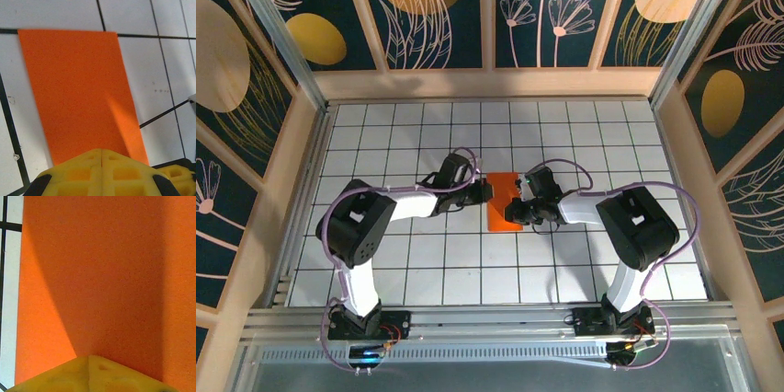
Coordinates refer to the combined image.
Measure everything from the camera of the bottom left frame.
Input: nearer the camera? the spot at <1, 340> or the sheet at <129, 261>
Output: the sheet at <129, 261>
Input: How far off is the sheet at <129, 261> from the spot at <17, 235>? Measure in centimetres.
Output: ~6.5 cm
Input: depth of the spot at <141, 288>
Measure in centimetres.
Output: ~7.8 cm
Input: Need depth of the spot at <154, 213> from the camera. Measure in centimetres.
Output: ~7.2 cm
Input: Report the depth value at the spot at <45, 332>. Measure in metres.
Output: ~0.110 m
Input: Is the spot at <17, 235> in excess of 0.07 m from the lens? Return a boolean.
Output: true
